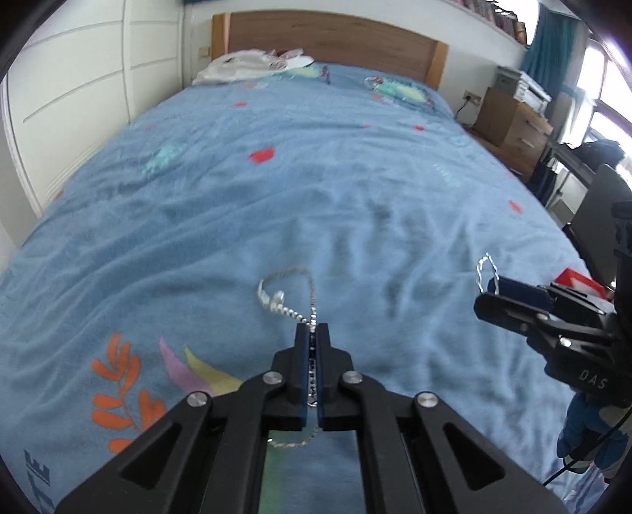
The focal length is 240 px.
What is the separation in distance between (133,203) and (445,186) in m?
0.484

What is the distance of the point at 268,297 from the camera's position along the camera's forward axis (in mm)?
192

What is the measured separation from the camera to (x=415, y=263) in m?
0.233

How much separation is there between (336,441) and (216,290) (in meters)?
0.150

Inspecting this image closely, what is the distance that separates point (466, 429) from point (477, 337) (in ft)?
0.602

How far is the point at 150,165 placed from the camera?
1.029 ft

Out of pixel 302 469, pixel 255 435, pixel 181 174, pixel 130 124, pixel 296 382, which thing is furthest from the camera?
pixel 130 124

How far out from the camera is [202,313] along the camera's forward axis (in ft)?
0.576

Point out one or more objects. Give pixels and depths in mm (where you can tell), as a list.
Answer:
- bed (355, 178): 320 mm
- headboard (327, 43)

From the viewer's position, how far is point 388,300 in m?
0.206

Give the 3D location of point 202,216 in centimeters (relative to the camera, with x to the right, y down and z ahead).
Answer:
(-11.8, -5.3, 23.6)

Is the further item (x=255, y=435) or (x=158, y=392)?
(x=158, y=392)

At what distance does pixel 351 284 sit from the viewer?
211 millimetres

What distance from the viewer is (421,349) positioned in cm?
18.2

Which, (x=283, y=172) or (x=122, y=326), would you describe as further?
(x=283, y=172)

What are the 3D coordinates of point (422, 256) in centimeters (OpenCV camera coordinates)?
(11.7, -1.0, 24.0)

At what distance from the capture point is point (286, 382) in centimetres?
7.7

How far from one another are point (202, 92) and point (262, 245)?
2.993ft
